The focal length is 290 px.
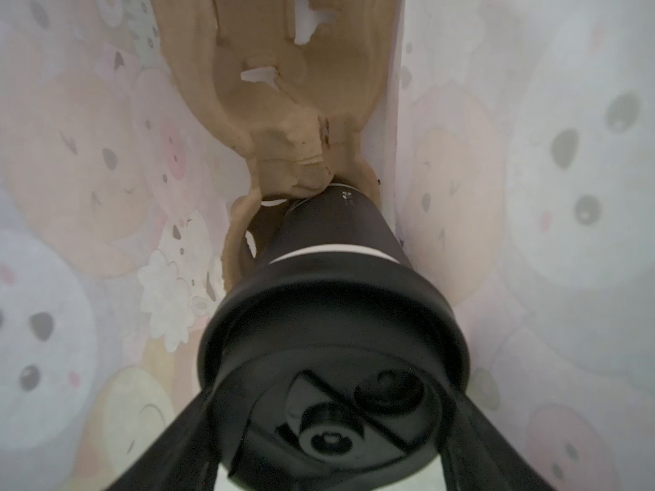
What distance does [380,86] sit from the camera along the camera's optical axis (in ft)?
0.470

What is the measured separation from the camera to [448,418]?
7.5 cm

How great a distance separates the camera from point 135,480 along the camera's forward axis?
64mm

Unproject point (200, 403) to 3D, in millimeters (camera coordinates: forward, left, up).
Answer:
(85, 37, -43)

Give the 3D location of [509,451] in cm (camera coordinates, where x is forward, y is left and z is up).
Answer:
(6.3, -3.9, -4.1)

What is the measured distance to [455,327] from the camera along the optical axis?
0.073 metres

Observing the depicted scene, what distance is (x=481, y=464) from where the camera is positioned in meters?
0.064

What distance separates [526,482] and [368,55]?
0.151 meters

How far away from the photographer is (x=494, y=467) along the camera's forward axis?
60 mm

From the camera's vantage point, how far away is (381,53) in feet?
0.440

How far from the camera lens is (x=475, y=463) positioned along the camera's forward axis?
6.2 centimetres

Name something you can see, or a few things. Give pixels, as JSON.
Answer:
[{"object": "brown pulp carrier", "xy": [291, 98]}, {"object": "takeout coffee", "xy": [335, 235]}]
